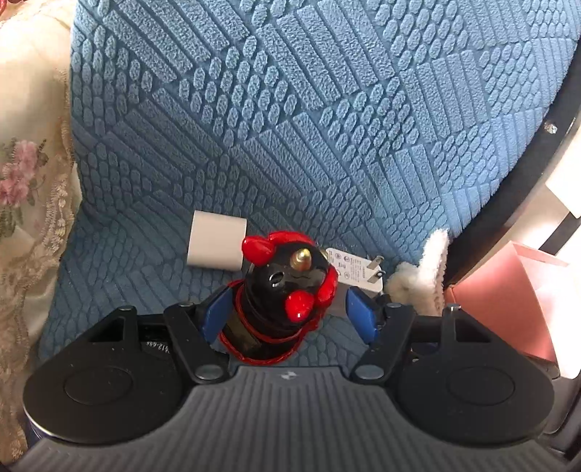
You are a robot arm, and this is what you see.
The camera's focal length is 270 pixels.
[request] What's the depth to the spot at pixel x=189, y=222? Roughly is fine.
[reply] 17 cm
[request] Tell me the distance from the camera to the blue textured cover at x=291, y=127. Roughly is fine.
[reply] 13 cm
[request] If I'm looking through this camera, how far away is the spot at pixel x=158, y=284? Roughly is fine.
[reply] 16 cm
[request] Give me the depth of the spot at pixel x=345, y=235. Roughly is fine.
[reply] 20 cm
[request] Given 6 cm, is the spot at pixel x=143, y=176 nearer the camera than that? True or false?
[reply] False
[request] Depth of the spot at pixel x=209, y=182 from the viewer? Roughly is fine.
[reply] 15 cm
